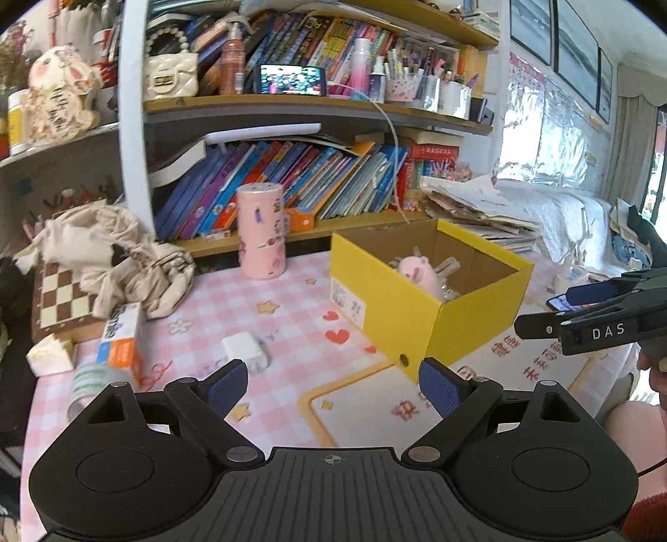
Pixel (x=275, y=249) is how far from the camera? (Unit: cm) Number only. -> 54.5
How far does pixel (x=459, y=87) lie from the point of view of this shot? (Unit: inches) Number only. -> 25.0
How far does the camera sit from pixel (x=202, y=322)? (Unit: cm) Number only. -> 44.1
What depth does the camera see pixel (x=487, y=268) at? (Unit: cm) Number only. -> 49.1
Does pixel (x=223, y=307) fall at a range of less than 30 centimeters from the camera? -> No
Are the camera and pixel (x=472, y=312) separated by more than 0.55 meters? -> No
